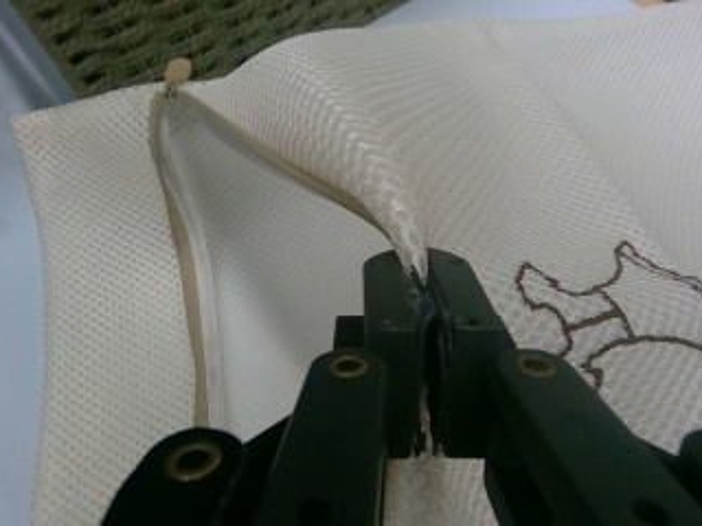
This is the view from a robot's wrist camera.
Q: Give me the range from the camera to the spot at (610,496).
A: about 48 millimetres
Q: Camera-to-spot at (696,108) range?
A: about 272 millimetres
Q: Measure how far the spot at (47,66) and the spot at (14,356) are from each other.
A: about 197 millimetres
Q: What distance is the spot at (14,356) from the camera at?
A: about 238 millimetres
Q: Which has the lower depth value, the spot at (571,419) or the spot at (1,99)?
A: the spot at (571,419)
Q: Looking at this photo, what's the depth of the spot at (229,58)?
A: about 276 millimetres
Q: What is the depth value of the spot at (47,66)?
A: about 321 millimetres
